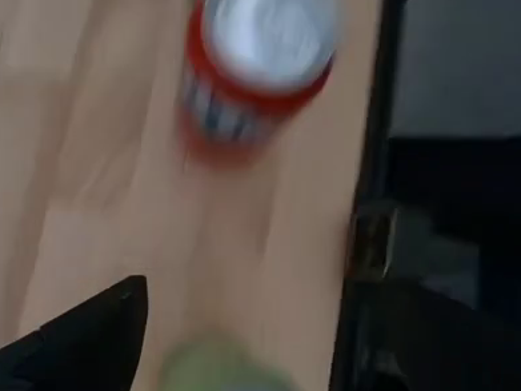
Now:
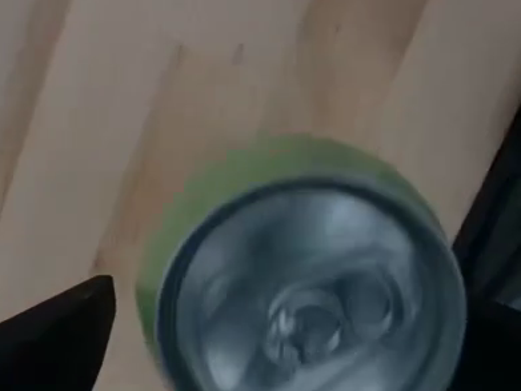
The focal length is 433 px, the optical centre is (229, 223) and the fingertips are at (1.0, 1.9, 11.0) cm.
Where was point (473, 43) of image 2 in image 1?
[305, 230]
